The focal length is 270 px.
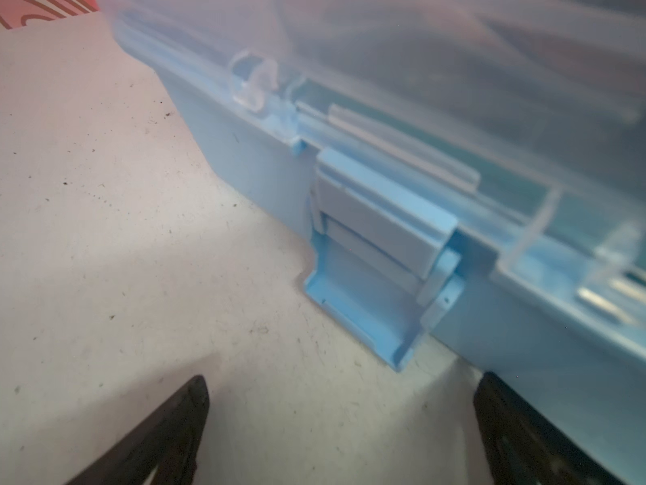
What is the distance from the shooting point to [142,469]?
68 millimetres

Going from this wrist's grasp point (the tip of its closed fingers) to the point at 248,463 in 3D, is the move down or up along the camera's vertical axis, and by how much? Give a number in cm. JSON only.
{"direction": "down", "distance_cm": 2.0}

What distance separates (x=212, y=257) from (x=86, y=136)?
14.0cm

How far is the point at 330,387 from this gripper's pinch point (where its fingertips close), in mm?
8

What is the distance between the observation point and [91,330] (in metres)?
0.122

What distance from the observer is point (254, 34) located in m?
0.072

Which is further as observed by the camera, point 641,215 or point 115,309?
point 115,309

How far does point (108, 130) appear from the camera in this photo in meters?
0.193

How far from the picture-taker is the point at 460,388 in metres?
0.098

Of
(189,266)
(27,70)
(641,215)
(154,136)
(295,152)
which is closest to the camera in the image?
(641,215)

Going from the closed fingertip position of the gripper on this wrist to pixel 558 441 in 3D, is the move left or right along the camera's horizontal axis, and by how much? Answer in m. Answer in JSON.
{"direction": "right", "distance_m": 0.052}

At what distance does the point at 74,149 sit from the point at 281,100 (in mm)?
188

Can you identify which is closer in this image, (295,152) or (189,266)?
(295,152)

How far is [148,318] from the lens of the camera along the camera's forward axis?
0.123m

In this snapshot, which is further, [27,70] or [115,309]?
[27,70]

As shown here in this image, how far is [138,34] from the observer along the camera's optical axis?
0.317 feet

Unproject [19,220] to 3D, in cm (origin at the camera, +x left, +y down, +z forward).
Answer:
(16.3, -1.1, 15.7)

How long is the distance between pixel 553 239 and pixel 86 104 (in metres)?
0.289

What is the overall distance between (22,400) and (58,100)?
0.207 m

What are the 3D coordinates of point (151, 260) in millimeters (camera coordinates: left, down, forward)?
(83, 8, 138)

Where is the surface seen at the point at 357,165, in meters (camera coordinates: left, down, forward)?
(-0.008, -0.016, 0.062)

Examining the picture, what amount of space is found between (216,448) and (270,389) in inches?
0.93

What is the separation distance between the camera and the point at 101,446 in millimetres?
101

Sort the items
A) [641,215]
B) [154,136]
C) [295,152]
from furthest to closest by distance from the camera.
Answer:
[154,136] > [295,152] > [641,215]

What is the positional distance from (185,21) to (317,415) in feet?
0.424

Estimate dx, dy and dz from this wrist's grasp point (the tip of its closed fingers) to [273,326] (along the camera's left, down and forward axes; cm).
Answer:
(2.6, -1.6, 2.1)

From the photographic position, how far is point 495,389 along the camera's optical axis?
83 millimetres
